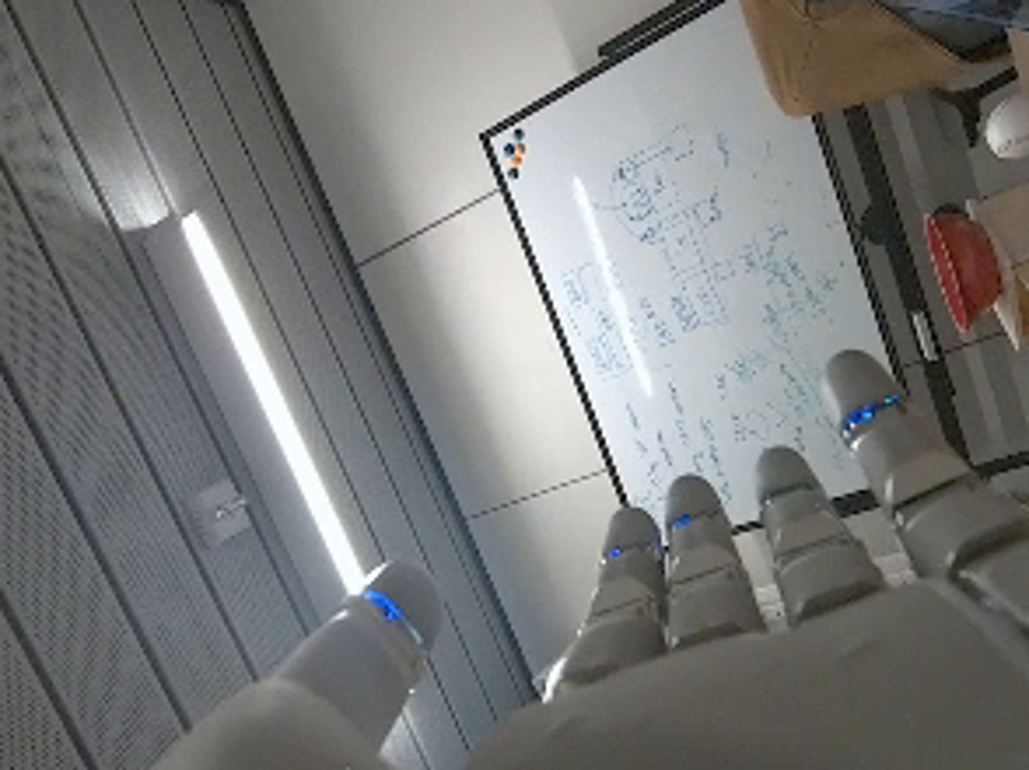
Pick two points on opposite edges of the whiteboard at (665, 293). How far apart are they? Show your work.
Real span ≈ 75.2 cm
Endpoints: (561, 334), (845, 225)
Span in pixels = √((845 - 561)² + (334 - 225)²) = 304 px
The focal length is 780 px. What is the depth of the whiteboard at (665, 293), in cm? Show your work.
Depth = focal length × real span / span in pixels = 780 × 75.2 / 304 = 192.9 cm
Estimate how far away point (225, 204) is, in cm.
212.8
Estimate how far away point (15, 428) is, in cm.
144.4
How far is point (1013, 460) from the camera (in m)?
2.004
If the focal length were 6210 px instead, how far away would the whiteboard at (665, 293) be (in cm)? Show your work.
Depth = focal length × real span / span in pixels = 6210 × 75.2 / 304 = 1536.2 cm
